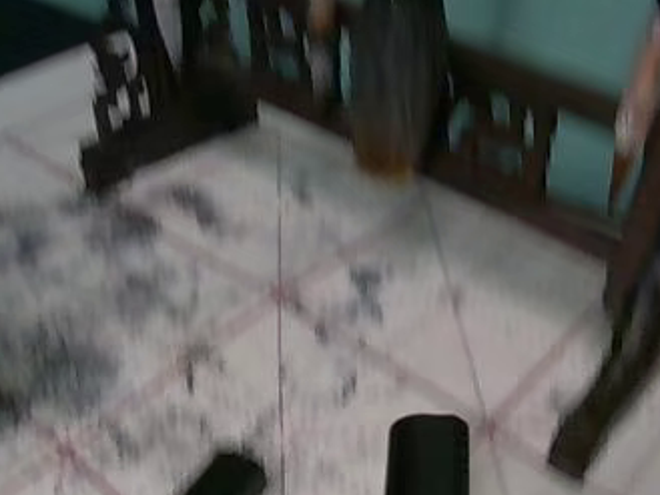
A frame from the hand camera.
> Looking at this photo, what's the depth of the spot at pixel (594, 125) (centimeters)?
23.9 cm.
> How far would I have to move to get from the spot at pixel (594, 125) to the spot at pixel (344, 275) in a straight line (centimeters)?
12.8 cm.
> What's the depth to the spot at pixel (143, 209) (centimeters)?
37.0 cm.
